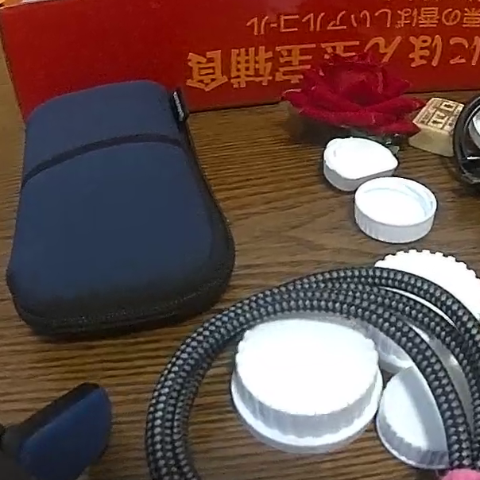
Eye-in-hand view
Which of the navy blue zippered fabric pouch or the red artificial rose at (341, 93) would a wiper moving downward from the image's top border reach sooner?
the red artificial rose
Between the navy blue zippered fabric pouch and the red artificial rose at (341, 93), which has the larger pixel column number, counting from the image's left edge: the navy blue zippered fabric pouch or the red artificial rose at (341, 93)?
the red artificial rose
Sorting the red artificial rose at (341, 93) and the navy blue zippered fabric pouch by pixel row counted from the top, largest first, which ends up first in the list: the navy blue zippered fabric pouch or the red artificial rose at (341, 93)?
the navy blue zippered fabric pouch
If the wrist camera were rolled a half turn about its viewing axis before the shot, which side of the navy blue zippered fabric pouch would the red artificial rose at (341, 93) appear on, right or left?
left
